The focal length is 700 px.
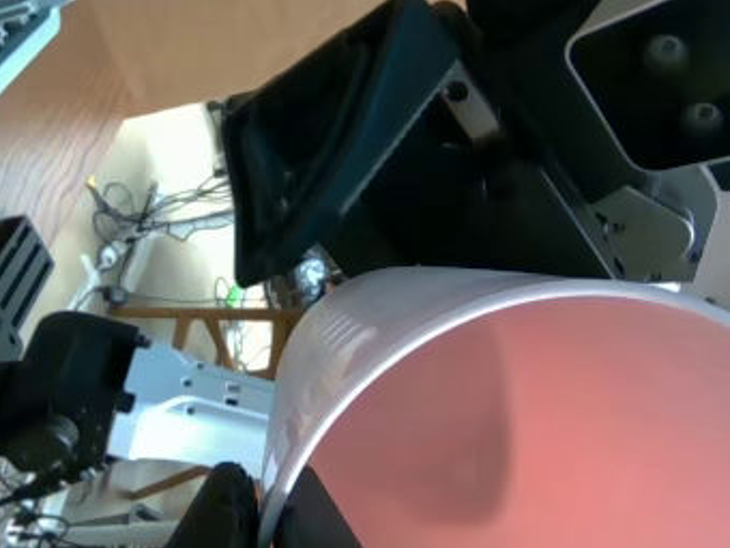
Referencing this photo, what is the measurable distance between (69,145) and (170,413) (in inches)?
16.46

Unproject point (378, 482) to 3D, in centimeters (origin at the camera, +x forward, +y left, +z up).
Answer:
(13.4, -0.2, -3.9)

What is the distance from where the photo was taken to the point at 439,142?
0.653ft

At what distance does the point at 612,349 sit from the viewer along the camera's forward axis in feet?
0.37

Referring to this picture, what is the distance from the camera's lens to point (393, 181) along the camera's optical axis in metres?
0.20

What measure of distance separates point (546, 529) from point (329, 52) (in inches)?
4.32

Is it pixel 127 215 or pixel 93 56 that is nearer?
pixel 93 56

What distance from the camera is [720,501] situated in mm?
108

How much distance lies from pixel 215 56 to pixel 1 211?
38.0 centimetres

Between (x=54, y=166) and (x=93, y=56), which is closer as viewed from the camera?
(x=54, y=166)

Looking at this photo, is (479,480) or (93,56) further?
(93,56)

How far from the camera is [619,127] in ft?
0.59

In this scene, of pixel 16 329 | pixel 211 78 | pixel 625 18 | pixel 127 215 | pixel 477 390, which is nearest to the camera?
pixel 477 390

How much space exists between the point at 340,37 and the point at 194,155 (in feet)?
11.19

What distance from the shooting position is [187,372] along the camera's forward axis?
428mm

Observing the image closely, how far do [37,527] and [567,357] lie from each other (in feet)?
7.06

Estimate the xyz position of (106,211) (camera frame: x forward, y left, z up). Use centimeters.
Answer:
(249.4, 96.8, 23.3)

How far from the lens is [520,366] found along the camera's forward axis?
0.13 metres

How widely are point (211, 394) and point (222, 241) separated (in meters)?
3.26

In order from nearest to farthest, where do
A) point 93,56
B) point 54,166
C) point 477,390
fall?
point 477,390 < point 54,166 < point 93,56

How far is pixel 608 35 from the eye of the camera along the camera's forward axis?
16.6 cm

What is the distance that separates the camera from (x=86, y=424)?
0.39m

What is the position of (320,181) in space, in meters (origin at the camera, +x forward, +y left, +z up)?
(0.134, 0.009, 0.018)
